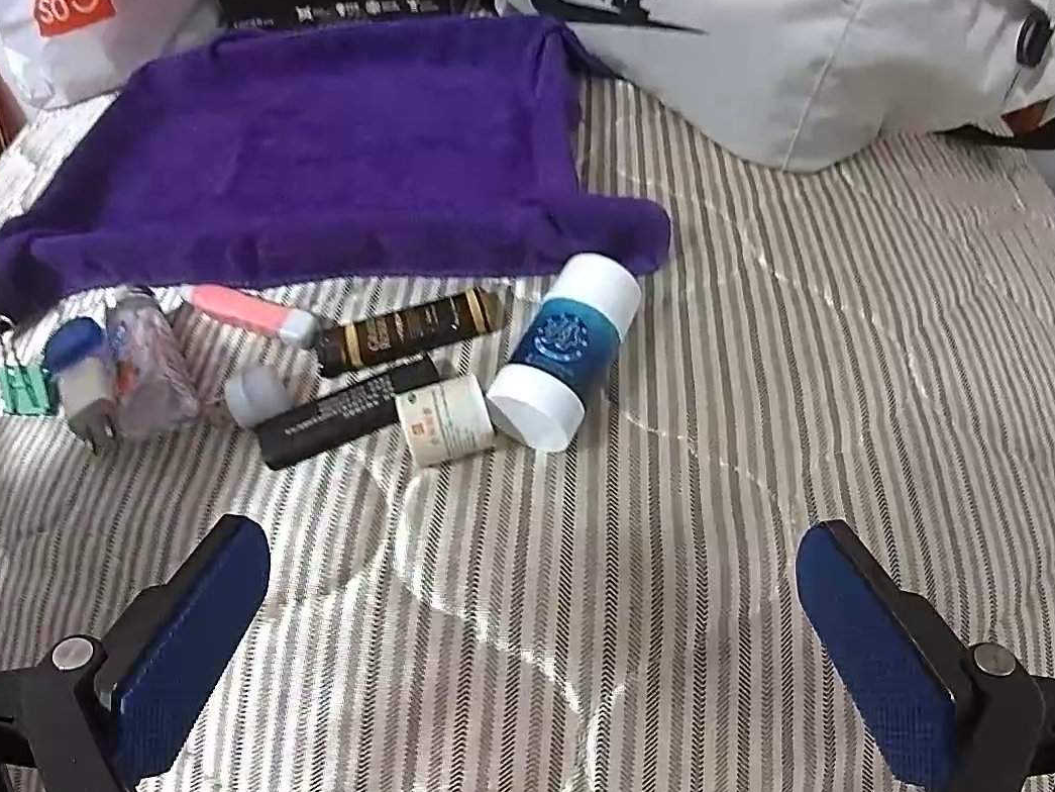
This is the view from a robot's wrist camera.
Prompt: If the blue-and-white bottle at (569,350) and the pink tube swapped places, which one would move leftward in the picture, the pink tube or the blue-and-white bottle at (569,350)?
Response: the blue-and-white bottle

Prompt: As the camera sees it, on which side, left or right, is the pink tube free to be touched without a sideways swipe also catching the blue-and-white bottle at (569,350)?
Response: left

